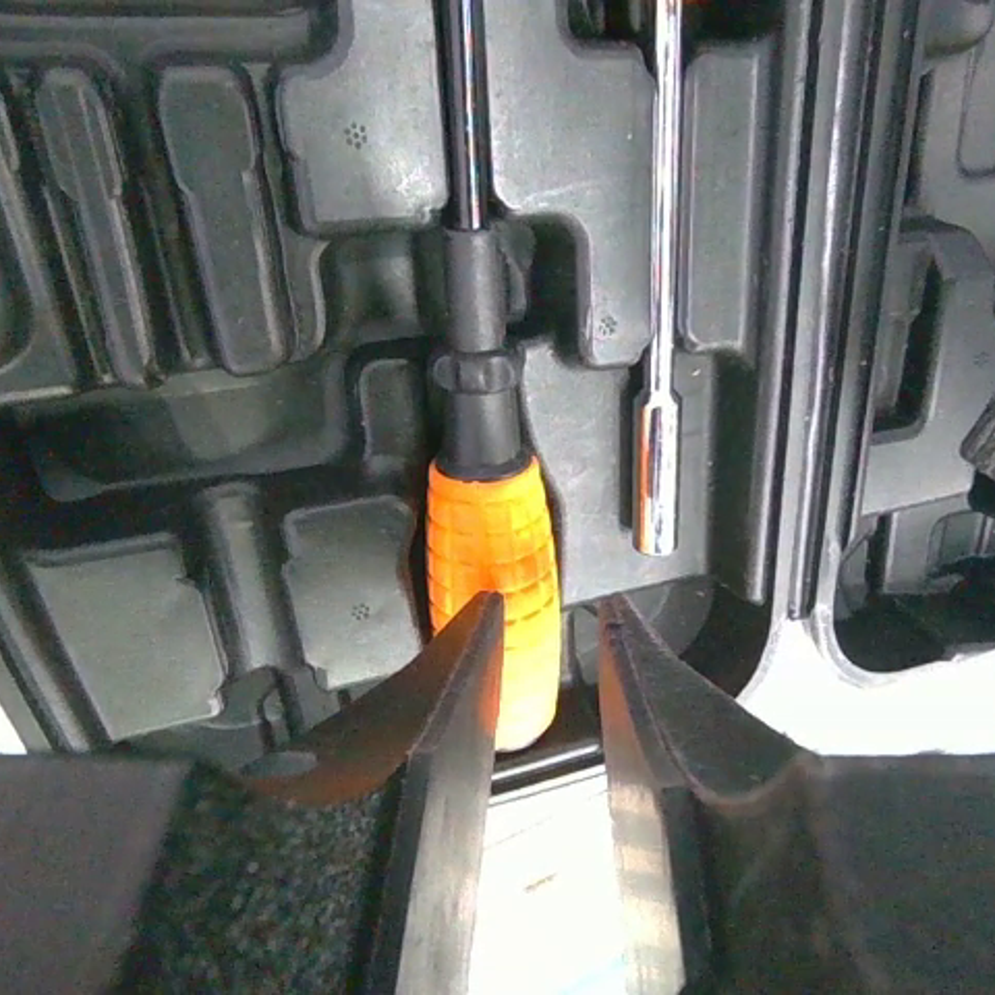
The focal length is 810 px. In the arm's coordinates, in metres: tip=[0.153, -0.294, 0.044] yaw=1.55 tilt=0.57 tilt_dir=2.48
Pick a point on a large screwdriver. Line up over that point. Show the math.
Large screwdriver: at (490, 523)
Where the gripper would land: (541, 602)
Error right in the image ≈ -0.009 m
Error up in the image ≈ 0.018 m
Image right, in the arm's axes = (cos(yaw), sin(yaw)) = (cos(1.55), sin(1.55)) = (0.021, 1.000)
Image up, in the arm's axes = (-sin(yaw), cos(yaw)) = (-1.000, 0.021)
Move = error right × image right + error up × image up = -0.009 × (0.021, 1.000) + 0.018 × (-1.000, 0.021) = (-0.018, -0.009) m
New position = tip + move = (0.153, -0.294) + (-0.018, -0.009) = (0.135, -0.303) m
Distance to move = √((-0.018)² + (-0.009)²) = 0.02012 m
Lined up before moving (within 0.02 m)? 0.02012 ≥ 0.02, so no
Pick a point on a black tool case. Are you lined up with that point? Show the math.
Black tool case: at (173, 202)
Where the gripper would land: (541, 602)
Error right in the image ≈ -0.052 m
Error up in the image ≈ 0.072 m
Image right, in the arm's axes = (cos(yaw), sin(yaw)) = (cos(1.55), sin(1.55)) = (0.021, 1.000)
Image up, in the arm's axes = (-sin(yaw), cos(yaw)) = (-1.000, 0.021)
Move = error right × image right + error up × image up = -0.052 × (0.021, 1.000) + 0.072 × (-1.000, 0.021) = (-0.073, -0.050) m
New position = tip + move = (0.153, -0.294) + (-0.073, -0.050) = (0.080, -0.344) m
Distance to move = √((-0.073)² + (-0.050)²) = 0.088 m
Lined up (within 0.02 m)? 0.088 ≥ 0.02, so no
